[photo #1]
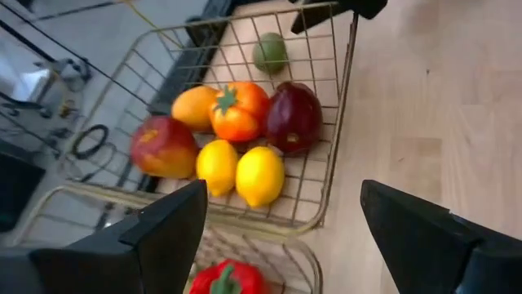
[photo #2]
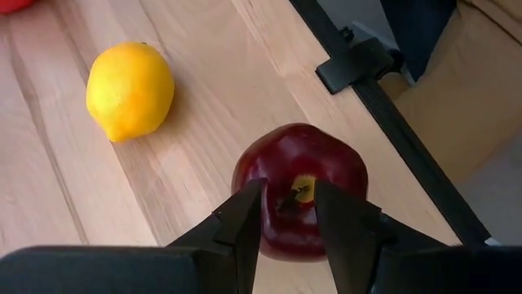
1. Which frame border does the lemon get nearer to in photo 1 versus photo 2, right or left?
right
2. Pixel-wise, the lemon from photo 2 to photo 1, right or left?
right
